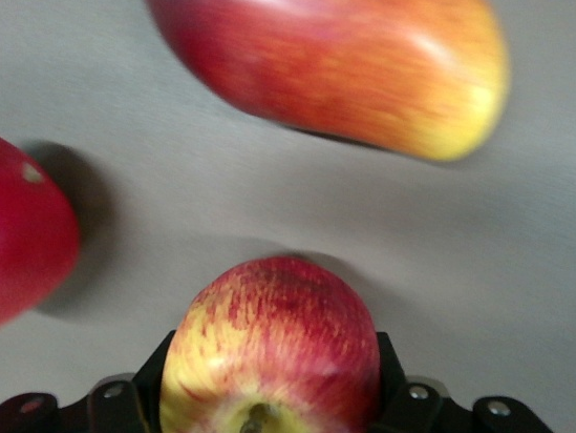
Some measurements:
Check which of the spot at pixel (145, 91) and the mango @ (325, 45) is farther from the camera.
the spot at pixel (145, 91)
Does the apple @ (272, 357) appear deeper in the image than the spot at pixel (156, 367)?
no
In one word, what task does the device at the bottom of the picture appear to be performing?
Grasping
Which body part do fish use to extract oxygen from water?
Their gills
Estimate, in the real 3D scene, the distance from the apple @ (272, 357) to the mango @ (325, 45). (Unit: meters)
0.083 metres
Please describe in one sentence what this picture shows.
A black gripper is positioned around a red and yellow apple on a plain grey surface, with a larger red, orange and yellow fruit resembling a mango above it and a rounded red object partly visible at the left.
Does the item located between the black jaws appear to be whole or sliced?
The item appears to be whole.
Is the spot at pixel (125, 275) nearer to the camera than the spot at pixel (493, 64), or the other way round?
the spot at pixel (493, 64)
